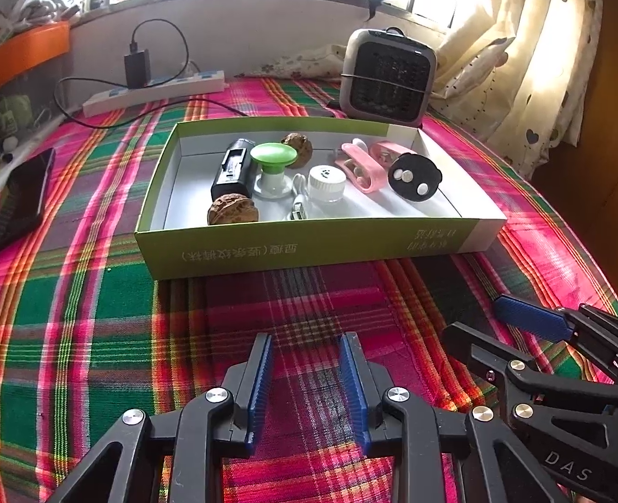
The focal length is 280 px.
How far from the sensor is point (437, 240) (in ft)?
0.553

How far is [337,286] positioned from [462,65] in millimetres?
620

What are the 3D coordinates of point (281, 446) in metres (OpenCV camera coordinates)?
(-0.011, 0.079, 0.095)

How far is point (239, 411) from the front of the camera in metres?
0.070

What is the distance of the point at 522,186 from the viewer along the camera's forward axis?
32.3cm

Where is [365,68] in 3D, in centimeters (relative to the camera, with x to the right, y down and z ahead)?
(7.0, -22.9, 29.5)

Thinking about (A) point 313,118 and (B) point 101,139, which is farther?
(B) point 101,139

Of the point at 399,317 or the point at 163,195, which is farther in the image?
the point at 163,195

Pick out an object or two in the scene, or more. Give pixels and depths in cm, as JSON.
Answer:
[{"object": "black flashlight", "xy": [232, 170], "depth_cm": 18.5}, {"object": "green box", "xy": [306, 250], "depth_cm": 14.8}]

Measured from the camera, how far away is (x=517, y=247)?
0.212m

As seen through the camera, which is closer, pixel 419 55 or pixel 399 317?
pixel 399 317

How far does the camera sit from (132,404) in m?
0.094

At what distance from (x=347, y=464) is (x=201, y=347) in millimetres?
84

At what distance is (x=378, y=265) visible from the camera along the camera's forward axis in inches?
6.75

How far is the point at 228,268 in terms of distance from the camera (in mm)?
145

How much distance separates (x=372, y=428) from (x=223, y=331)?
0.284 feet

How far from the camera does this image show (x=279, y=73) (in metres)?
0.480

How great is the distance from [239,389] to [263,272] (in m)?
0.083
